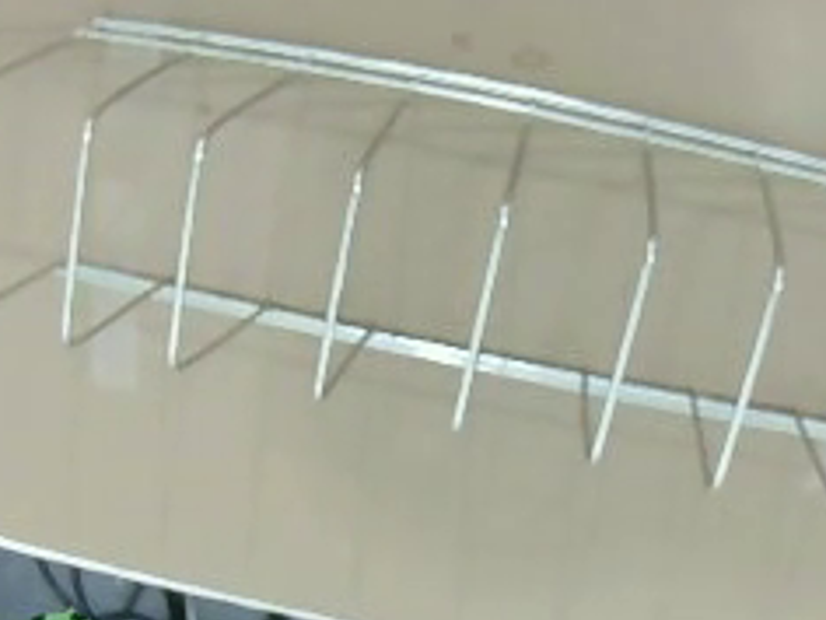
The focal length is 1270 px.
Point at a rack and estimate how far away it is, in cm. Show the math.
Pixel: (603, 197)
Opposite edges: (455, 429), (531, 87)
Size in the image = sqrt((531 - 455)^2 + (429 - 87)^2) = 350 px
Real size ≈ 11.7 cm
Distance = focal length * real size / size in the image = 1270 * 11.7 / 350 = 42.5 cm
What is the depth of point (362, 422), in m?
0.443
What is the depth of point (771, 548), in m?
0.440
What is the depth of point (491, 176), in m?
0.413
